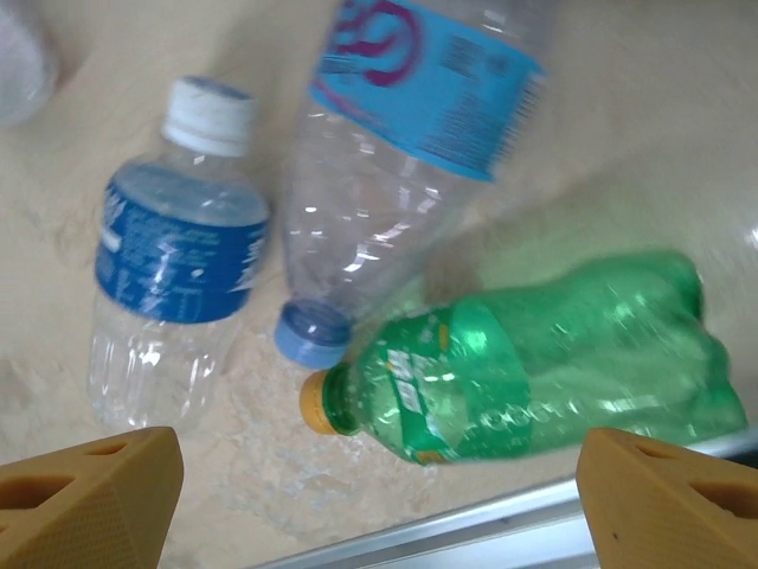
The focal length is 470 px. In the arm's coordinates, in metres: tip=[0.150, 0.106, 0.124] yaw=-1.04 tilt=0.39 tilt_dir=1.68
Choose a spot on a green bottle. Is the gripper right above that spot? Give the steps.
Green bottle: pixel (533, 379)
Going straight down, the gripper lands at: (455, 319)
Error right in the picture ~ 0.027 m
Error up in the picture ~ -0.013 m
Picture right, in the arm's axes = (cos(yaw), sin(yaw)) = (cos(-1.04), sin(-1.04)) = (0.506, -0.862)
Picture up, in the arm's axes = (-sin(yaw), cos(yaw)) = (0.862, 0.506)
Move = error right * picture right + error up * picture up = 0.027 * (0.506, -0.862) + (-0.013) * (0.862, 0.506) = (0.002, -0.030) m
New position = tip + move = (0.150, 0.106) + (0.002, -0.030) = (0.152, 0.076) m
Length of the move = sqrt(0.002**2 + (-0.030)**2) = 0.030 m
Lined up (within 0.02 m)? 0.030 >= 0.02, so no
